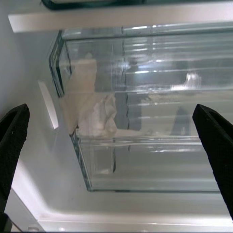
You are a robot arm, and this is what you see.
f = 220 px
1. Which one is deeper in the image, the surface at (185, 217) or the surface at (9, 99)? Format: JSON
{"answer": "surface at (185, 217)"}
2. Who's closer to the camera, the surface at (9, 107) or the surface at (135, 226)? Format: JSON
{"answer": "surface at (9, 107)"}
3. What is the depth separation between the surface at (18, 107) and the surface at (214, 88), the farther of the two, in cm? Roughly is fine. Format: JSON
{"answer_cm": 8}
